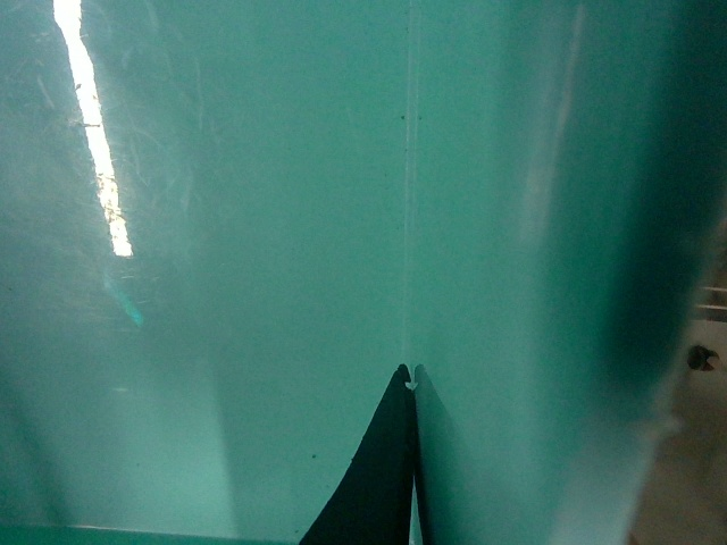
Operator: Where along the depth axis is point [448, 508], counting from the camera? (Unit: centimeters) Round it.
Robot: Estimated at 7 centimeters.
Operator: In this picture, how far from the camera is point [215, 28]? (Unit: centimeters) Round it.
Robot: 10 centimeters from the camera.
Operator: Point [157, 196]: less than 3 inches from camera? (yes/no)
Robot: No.
